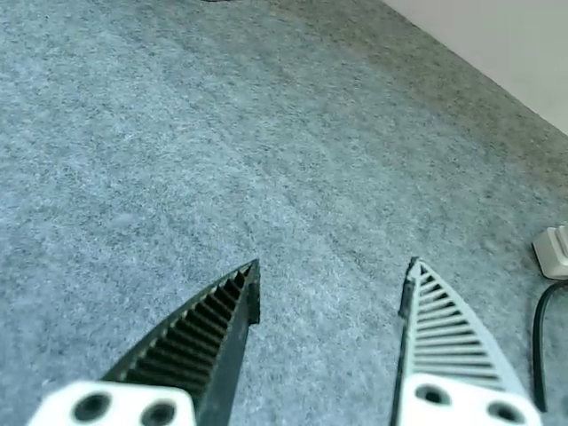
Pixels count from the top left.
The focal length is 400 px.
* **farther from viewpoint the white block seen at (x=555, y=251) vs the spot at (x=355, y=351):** The white block seen at (x=555, y=251)
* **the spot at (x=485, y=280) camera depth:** 0.25 metres
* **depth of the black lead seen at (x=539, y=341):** 0.23 metres
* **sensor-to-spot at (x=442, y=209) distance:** 0.28 metres
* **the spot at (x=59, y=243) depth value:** 0.20 metres
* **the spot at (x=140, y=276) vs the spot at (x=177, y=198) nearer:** The spot at (x=140, y=276)
